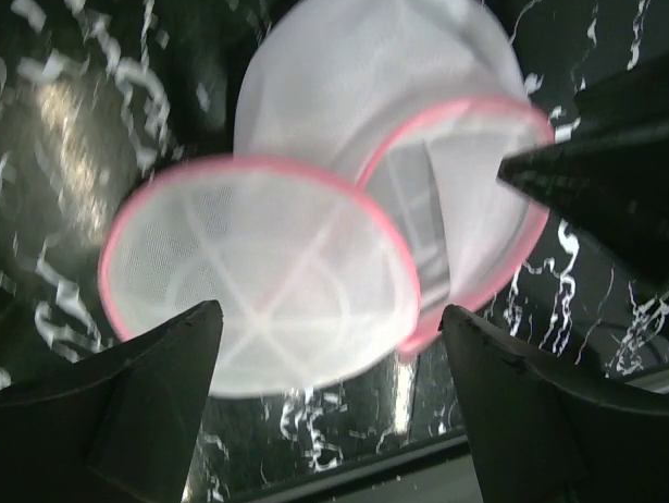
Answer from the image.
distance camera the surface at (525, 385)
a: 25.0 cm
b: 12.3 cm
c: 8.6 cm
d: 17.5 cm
c
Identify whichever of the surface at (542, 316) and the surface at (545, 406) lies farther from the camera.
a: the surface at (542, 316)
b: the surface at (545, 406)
a
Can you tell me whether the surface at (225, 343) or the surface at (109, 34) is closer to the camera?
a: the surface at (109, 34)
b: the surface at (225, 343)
a
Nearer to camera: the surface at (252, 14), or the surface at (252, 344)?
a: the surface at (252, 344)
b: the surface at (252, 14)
b
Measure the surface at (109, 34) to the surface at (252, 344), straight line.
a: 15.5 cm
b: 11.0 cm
a
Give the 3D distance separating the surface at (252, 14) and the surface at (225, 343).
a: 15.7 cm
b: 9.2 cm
a
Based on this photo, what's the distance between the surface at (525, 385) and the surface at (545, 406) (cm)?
0.8 cm
